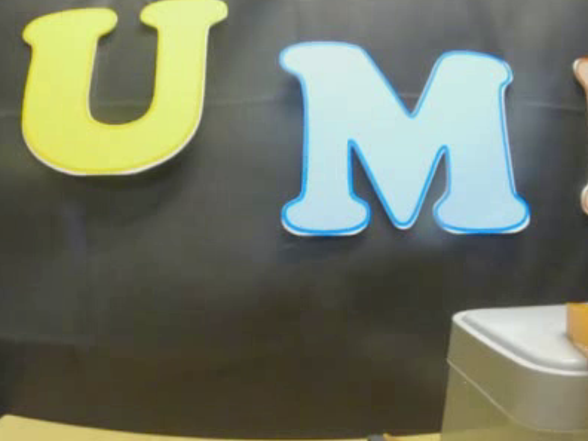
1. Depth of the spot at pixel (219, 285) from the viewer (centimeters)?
70 centimeters
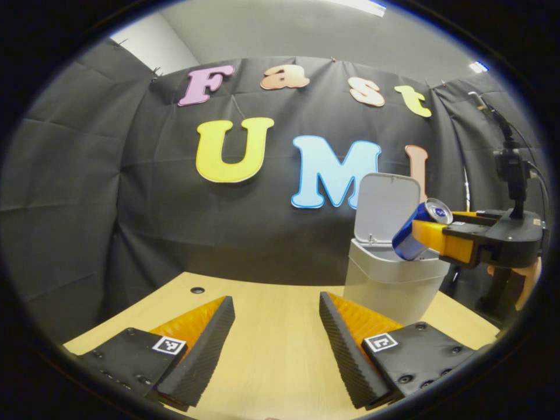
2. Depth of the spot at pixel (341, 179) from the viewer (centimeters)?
73 centimeters
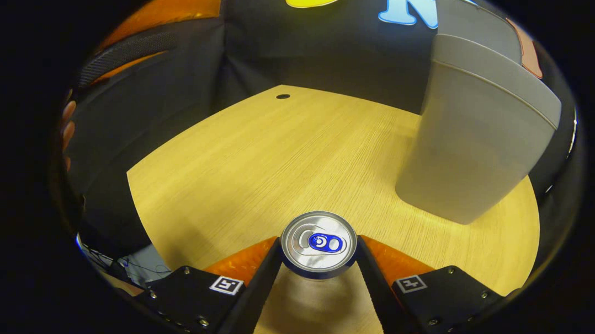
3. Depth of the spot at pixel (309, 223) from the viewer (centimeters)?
14 centimeters
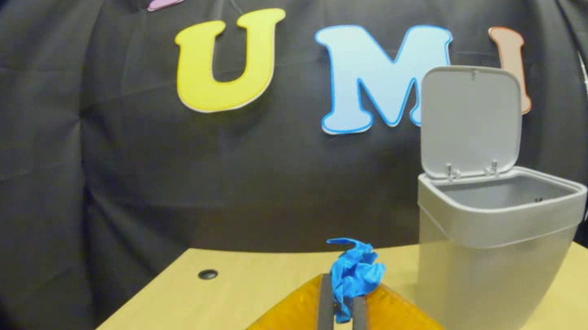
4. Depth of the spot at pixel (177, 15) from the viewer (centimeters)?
67 centimeters
